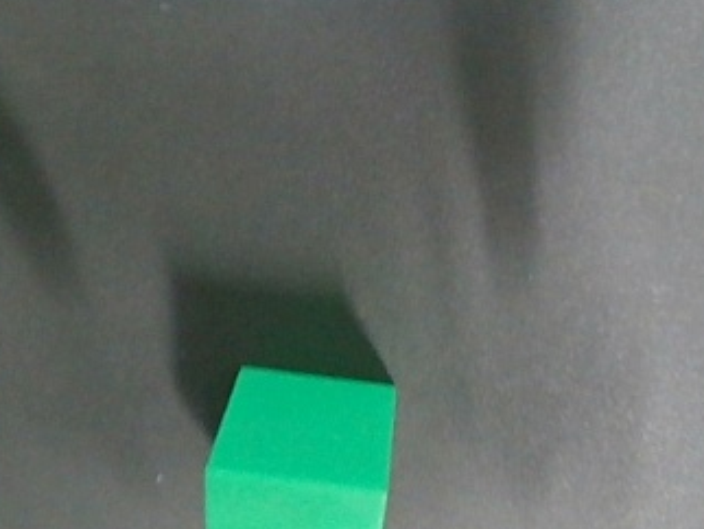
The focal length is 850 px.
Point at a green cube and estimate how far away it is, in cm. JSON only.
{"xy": [302, 449], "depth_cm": 16.7}
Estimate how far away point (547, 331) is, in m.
0.18
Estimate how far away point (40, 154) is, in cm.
16.0
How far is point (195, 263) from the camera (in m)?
0.17
